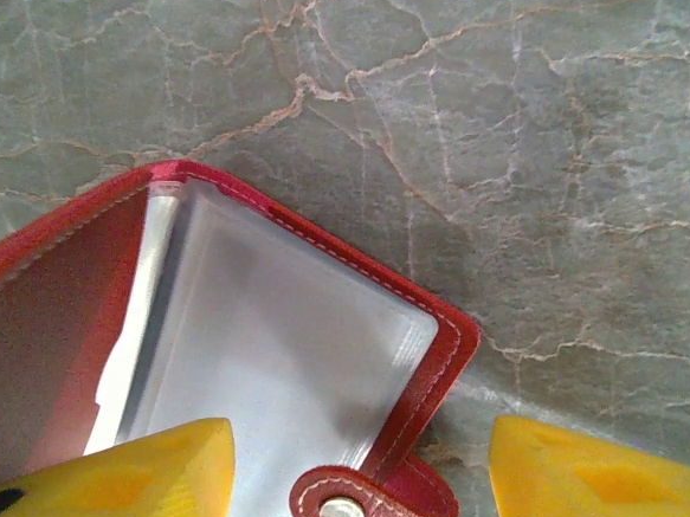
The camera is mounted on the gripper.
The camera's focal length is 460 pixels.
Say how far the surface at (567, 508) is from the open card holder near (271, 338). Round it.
About 8 cm apart.
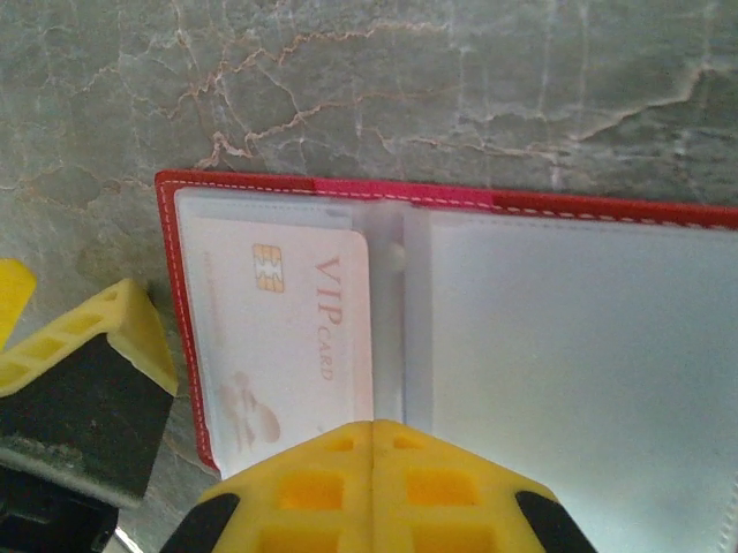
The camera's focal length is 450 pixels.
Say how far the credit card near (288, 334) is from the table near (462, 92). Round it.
About 8 cm apart.
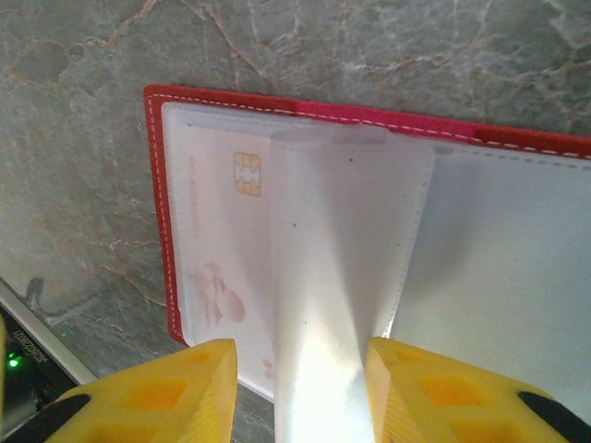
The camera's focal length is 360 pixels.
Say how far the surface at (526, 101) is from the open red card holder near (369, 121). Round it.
About 3 cm apart.
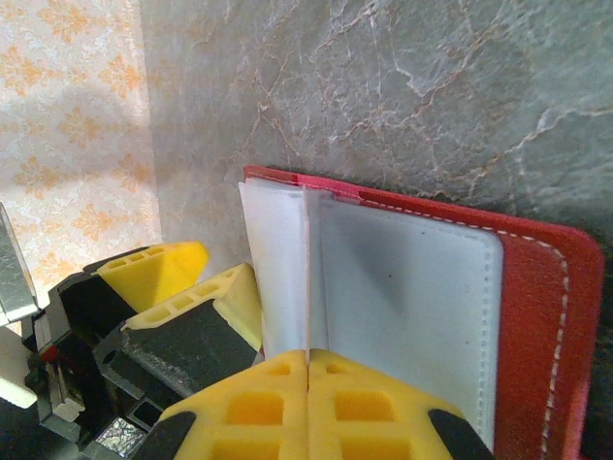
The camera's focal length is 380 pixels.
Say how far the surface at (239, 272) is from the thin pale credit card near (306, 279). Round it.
About 6 cm apart.
